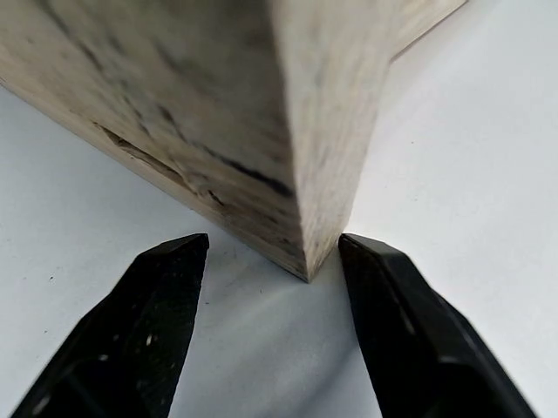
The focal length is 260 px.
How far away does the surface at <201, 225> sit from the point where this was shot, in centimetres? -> Around 10.8 cm.
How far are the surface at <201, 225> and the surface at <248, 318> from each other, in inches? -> Around 1.6 in.
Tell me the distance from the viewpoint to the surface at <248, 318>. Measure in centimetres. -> Around 9.2 cm.
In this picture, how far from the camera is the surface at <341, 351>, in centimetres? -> Around 8.5 cm.
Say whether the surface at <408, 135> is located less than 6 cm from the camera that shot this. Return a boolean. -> False
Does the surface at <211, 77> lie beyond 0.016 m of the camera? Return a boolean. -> True
